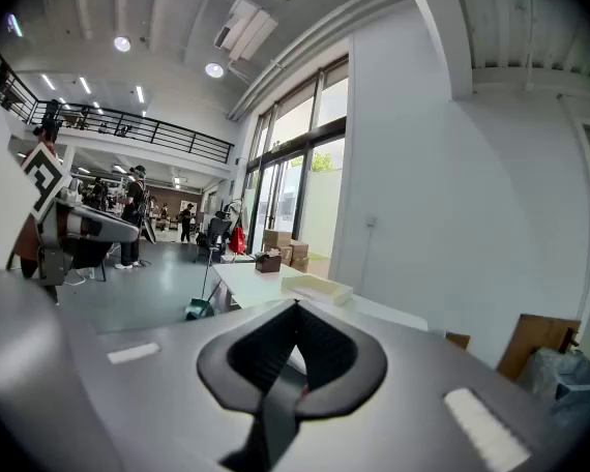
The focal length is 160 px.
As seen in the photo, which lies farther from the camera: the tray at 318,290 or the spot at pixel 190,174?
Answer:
the spot at pixel 190,174
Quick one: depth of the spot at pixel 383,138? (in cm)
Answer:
about 122.6cm
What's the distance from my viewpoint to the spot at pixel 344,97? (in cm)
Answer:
about 189.9cm
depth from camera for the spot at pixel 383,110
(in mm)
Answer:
about 1196mm
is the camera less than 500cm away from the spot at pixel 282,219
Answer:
yes
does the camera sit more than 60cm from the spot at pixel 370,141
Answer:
yes
